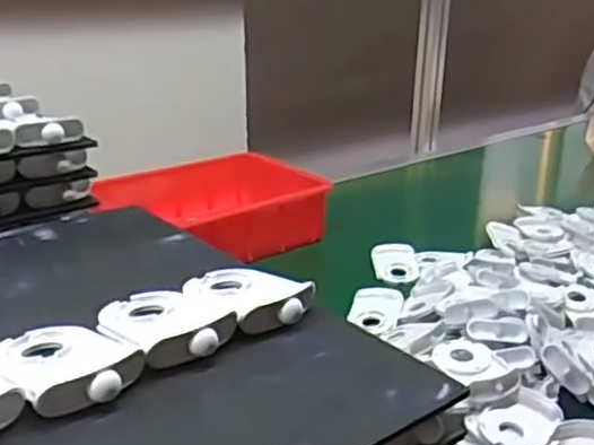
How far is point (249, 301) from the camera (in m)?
0.449
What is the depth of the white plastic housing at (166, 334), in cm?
42.1
